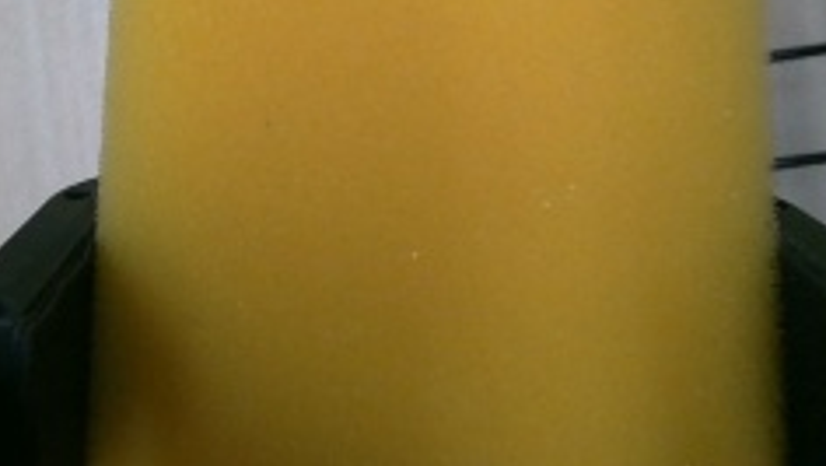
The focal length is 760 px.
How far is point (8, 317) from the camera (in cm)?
6.3
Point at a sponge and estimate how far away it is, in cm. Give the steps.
Pixel: (435, 324)
Endpoints: (103, 168), (768, 168)
Apparent span = 768 - 103 = 665 px
Physical span: about 6.5 cm
Depth = focal length * physical span / apparent span = 760 * 6.5 / 665 = 7.4 cm
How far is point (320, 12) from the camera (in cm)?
7.2
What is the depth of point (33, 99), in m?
0.176
